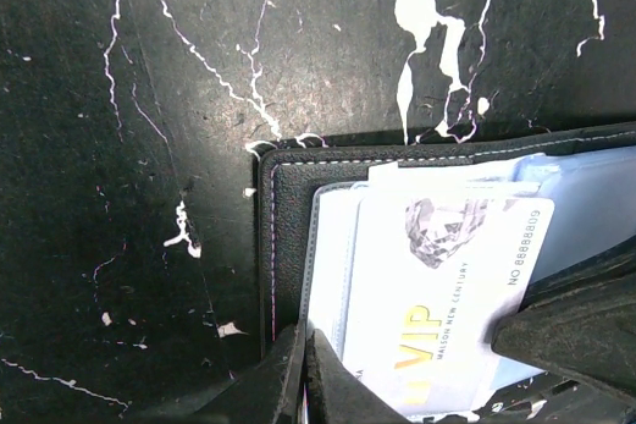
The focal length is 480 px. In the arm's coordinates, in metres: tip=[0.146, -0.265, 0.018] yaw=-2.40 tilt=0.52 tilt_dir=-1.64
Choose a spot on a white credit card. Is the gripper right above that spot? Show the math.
White credit card: pixel (444, 258)
Going straight down, the gripper lands at: (299, 330)
Gap right in the picture: about 0.039 m
Gap up in the picture: about 0.026 m
Picture right, in the arm's axes = (cos(yaw), sin(yaw)) = (cos(-2.40), sin(-2.40)) = (-0.737, -0.675)
Picture up, in the arm's axes = (-sin(yaw), cos(yaw)) = (0.675, -0.737)
Move = gap right * picture right + gap up * picture up = 0.039 * (-0.737, -0.675) + 0.026 * (0.675, -0.737) = (-0.011, -0.045) m
New position = tip + move = (0.146, -0.265) + (-0.011, -0.045) = (0.135, -0.310) m
Distance to move = sqrt((-0.011)^2 + (-0.045)^2) = 0.046 m
Lined up (within 0.02 m)? 0.046 >= 0.02, so no
